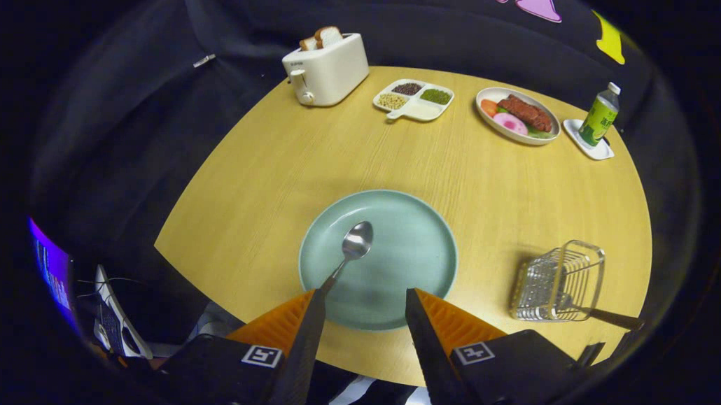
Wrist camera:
**Question:** Is it the surface at x=410, y=246 or the surface at x=276, y=110 that's closer to the camera? Format: JSON
**Answer:** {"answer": "surface at x=410, y=246"}

**Question:** So how much further back is the wooden table at x=248, y=175 than the surface at x=197, y=243, then? Measure in centimeters. Format: JSON
**Answer:** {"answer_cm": 6.9}

**Question:** Work out how far the white toaster at x=325, y=70 is from the camera's viewpoint. Measure in centimeters. Format: JSON
**Answer:** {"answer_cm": 40.5}

**Question:** camera to the pale green plate at x=402, y=224 distance pls
Measure in centimeters. Format: JSON
**Answer:** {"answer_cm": 30.7}

**Question:** Say the depth of the surface at x=470, y=321. Measure in centimeters. Format: JSON
**Answer:** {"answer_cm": 9.1}

**Question:** Can you tell if the surface at x=187, y=298 is closer to the camera than the surface at x=460, y=182? Format: JSON
**Answer:** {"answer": false}

**Question:** Where along the depth axis is the surface at x=235, y=280, counting from the camera? Measure in centimeters. Format: JSON
**Answer:** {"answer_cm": 30.6}

